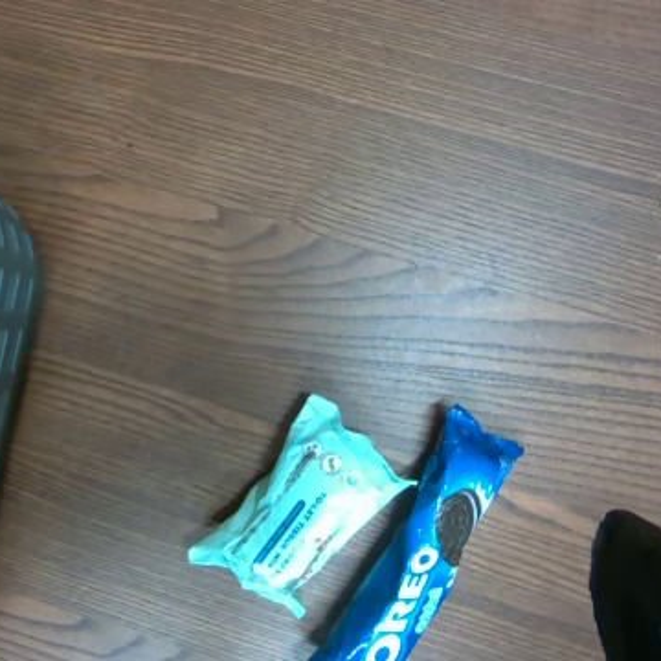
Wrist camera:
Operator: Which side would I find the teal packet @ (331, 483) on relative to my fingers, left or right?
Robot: right
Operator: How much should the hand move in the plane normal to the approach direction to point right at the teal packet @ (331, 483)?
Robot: right by 3.6 centimeters; down by 16.6 centimeters
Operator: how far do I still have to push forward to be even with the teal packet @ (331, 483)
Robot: 21.0 centimeters
